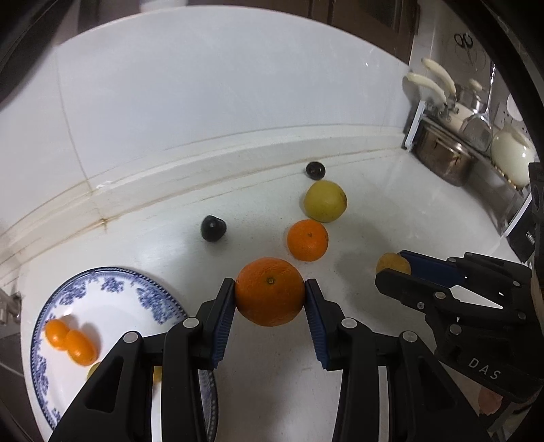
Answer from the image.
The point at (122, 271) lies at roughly 16.3 cm from the camera.
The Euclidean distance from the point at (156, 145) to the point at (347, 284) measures 27.0 cm.
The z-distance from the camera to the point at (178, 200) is 25.8 cm.
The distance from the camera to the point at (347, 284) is 19.3 cm.
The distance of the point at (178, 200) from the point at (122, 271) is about 12.6 cm.
